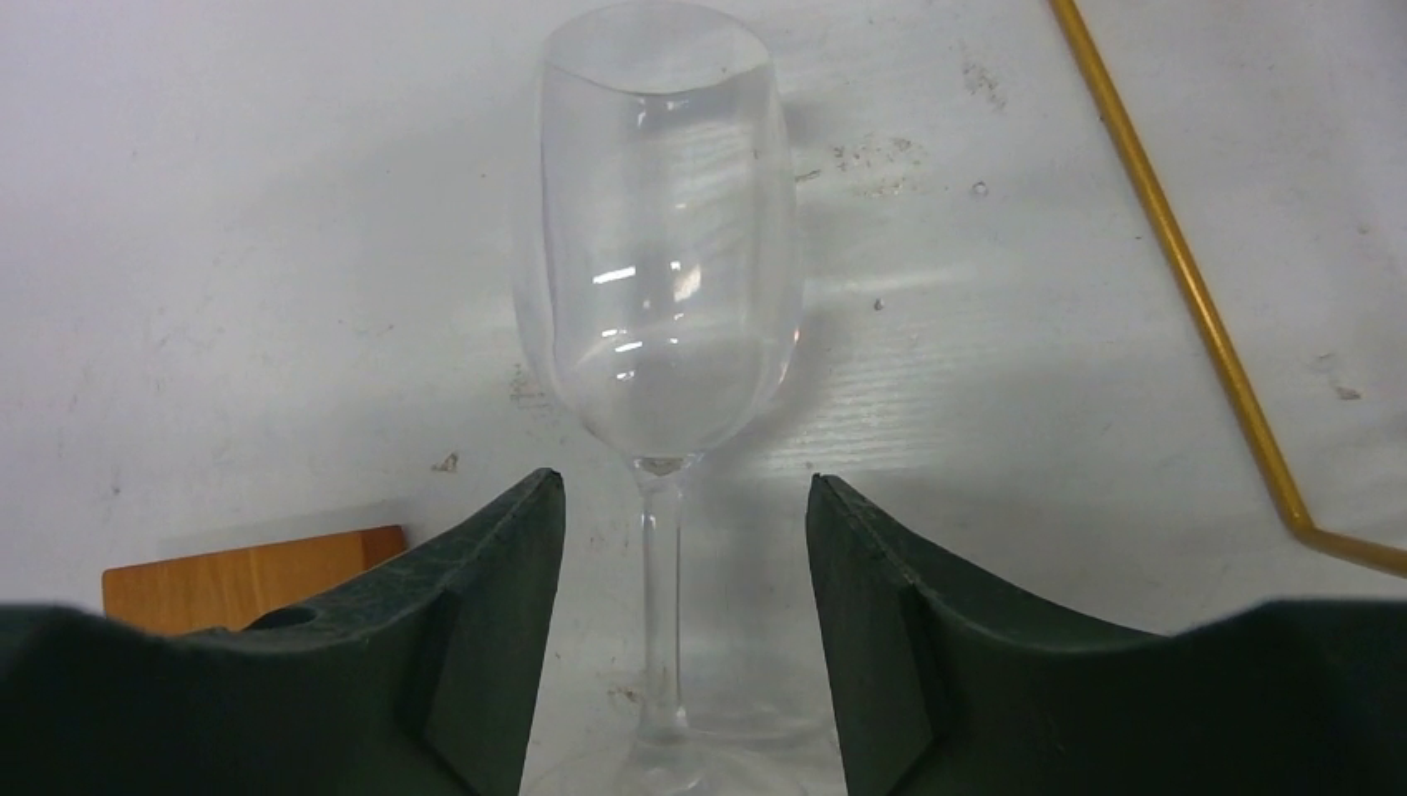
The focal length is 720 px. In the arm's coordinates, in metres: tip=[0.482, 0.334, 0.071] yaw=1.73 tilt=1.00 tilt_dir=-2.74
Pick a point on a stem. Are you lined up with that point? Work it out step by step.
Stem: at (661, 490)
Going straight down, the gripper lands at: (754, 478)
Offset right in the picture: about -0.028 m
Offset up in the picture: about -0.004 m
Picture right, in the arm's axes = (cos(yaw), sin(yaw)) = (cos(1.73), sin(1.73)) = (-0.159, 0.987)
Picture up, in the arm's axes = (-sin(yaw), cos(yaw)) = (-0.987, -0.159)
Move = offset right * picture right + offset up * picture up = -0.028 * (-0.159, 0.987) + (-0.004) * (-0.987, -0.159) = (0.008, -0.027) m
Target = tip + move = (0.482, 0.334) + (0.008, -0.027) = (0.490, 0.307) m
Length of the move = sqrt(0.008^2 + (-0.027)^2) = 0.028 m
Lined up (within 0.02 m)? 0.028 >= 0.02, so no
